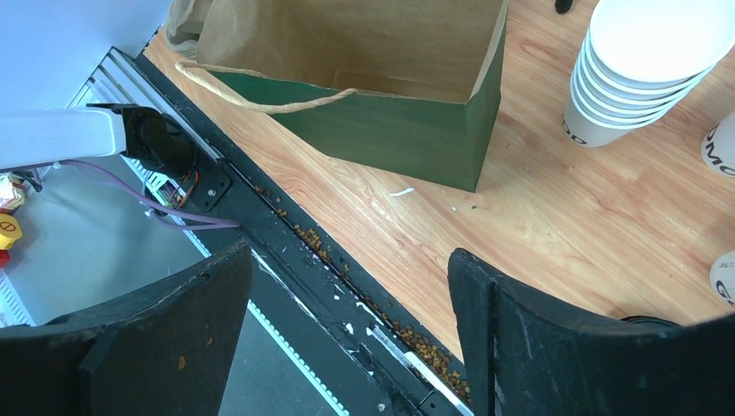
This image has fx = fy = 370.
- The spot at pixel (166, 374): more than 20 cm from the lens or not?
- no
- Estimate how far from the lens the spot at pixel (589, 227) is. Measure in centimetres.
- It's 42.8 cm away.
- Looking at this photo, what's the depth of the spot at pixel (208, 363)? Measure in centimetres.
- That's 10.8 cm.
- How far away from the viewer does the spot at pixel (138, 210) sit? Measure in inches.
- Depth: 25.1 in.
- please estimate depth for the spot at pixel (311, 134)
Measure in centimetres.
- Looks like 41.6 cm.
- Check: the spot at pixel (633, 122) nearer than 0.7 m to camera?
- yes
